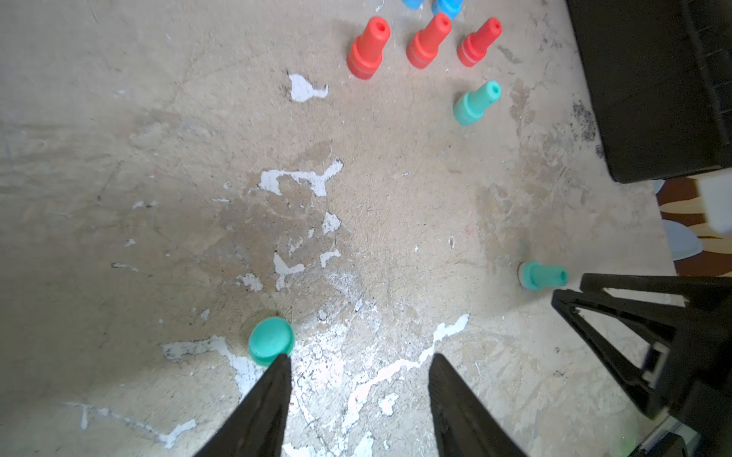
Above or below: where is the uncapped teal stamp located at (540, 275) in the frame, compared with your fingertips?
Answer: Above.
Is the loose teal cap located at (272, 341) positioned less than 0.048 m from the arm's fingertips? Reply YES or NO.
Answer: NO.
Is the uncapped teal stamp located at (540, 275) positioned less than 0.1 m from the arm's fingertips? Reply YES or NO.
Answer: NO.
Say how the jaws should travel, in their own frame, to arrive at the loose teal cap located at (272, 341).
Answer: Left by 0.055 m, down by 0.040 m and forward by 0.046 m.
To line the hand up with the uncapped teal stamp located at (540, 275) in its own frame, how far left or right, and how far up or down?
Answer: Right by 0.164 m and down by 0.058 m.
